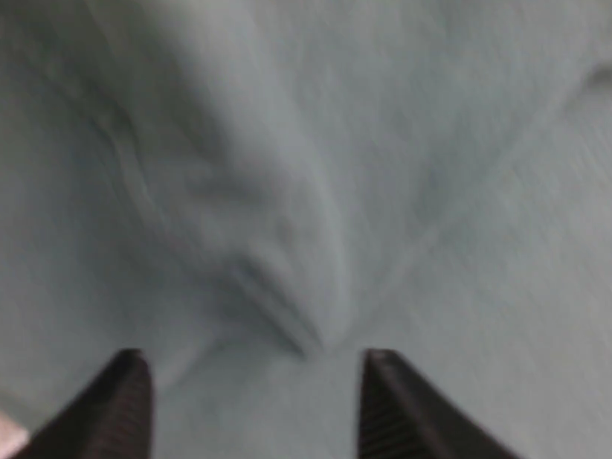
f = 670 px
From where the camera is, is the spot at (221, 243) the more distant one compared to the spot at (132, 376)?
yes
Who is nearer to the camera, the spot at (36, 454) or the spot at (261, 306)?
the spot at (36, 454)
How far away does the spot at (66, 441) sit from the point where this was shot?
about 8.2 centimetres
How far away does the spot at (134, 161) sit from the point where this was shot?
about 11.9 centimetres
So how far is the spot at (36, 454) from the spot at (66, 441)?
about 0.4 centimetres
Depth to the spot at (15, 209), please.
about 12.2 centimetres
